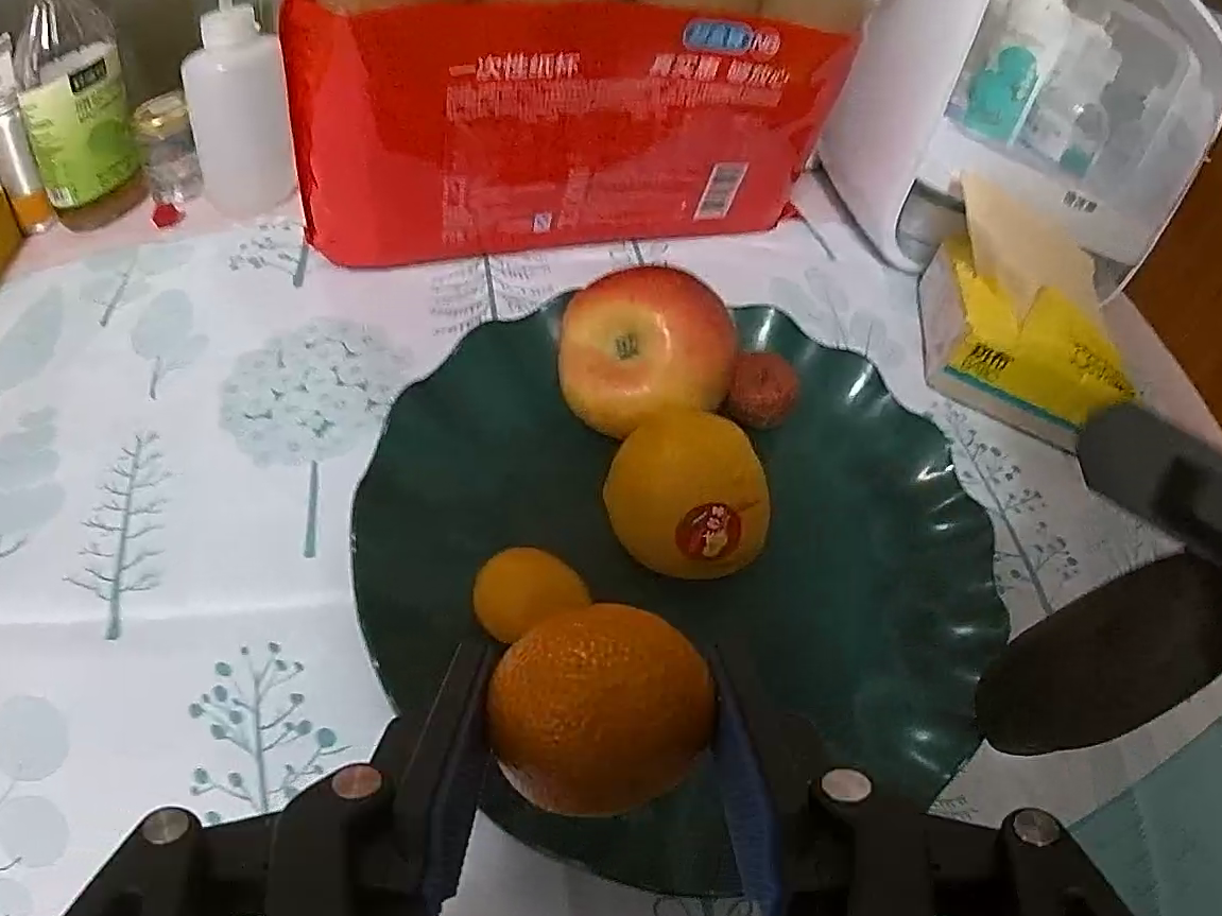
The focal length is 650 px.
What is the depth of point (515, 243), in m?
0.320
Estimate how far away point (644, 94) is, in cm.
25.5
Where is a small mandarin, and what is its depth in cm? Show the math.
Location: (529, 592)
Edges: (473, 613), (570, 565)
Apparent size = √((570 − 473)² + (613 − 565)²) = 108 px
Actual size ≈ 3.3 cm
Depth = focal length × actual size / apparent size = 650 × 3.3 / 108 = 19.9 cm
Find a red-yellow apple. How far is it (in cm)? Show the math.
Location: (646, 348)
Edges: (558, 372), (732, 321)
Apparent size = √((732 − 558)² + (372 − 321)²) = 181 px
Actual size ≈ 6.6 cm
Depth = focal length × actual size / apparent size = 650 × 6.6 / 181 = 23.7 cm
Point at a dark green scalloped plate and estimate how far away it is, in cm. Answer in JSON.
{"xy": [872, 585], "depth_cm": 23.8}
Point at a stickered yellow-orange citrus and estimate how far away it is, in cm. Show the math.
Location: (686, 491)
Edges: (686, 408), (686, 580)
Apparent size = 580 − 408 = 172 px
Actual size ≈ 5.4 cm
Depth = focal length × actual size / apparent size = 650 × 5.4 / 172 = 20.4 cm
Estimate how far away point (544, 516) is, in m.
0.236
